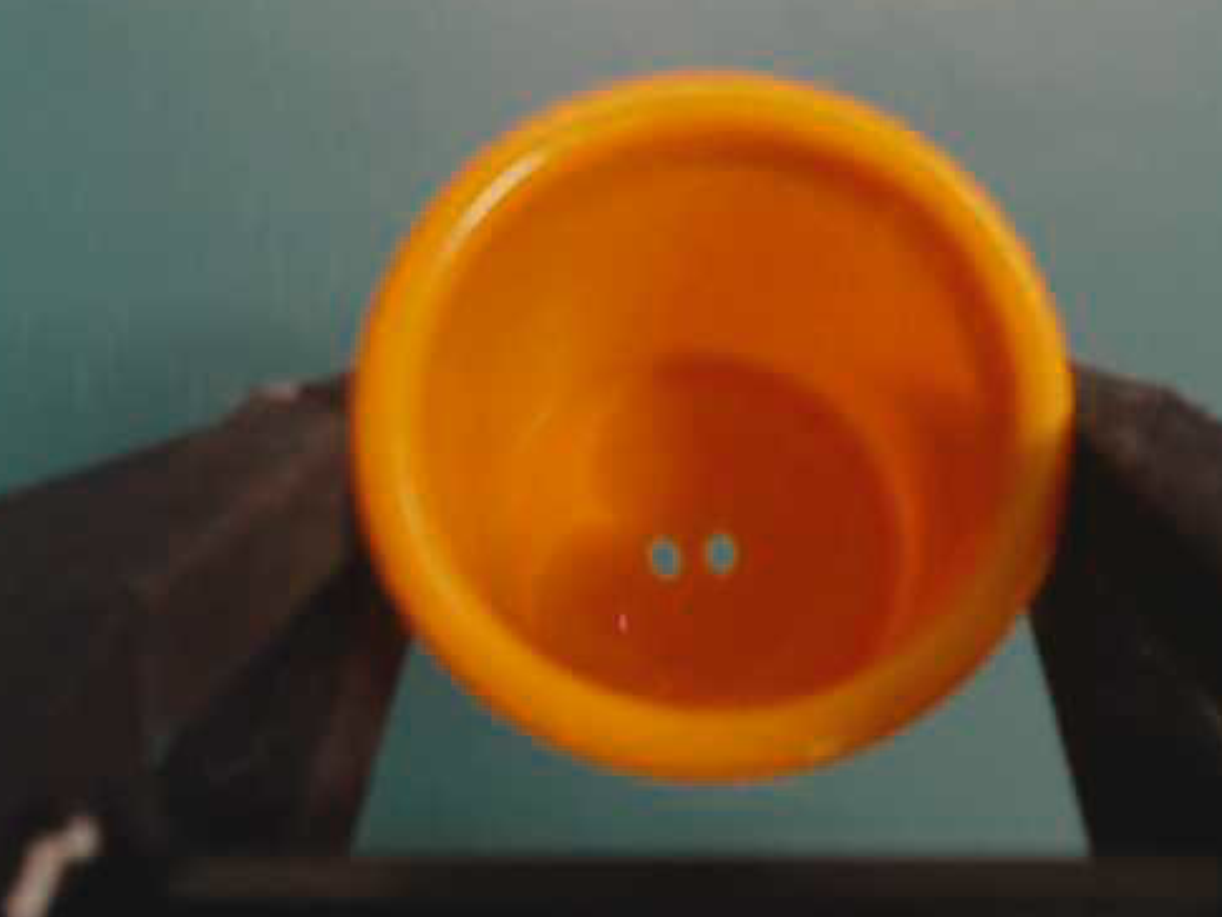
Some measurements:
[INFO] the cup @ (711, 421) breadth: 0.055 m
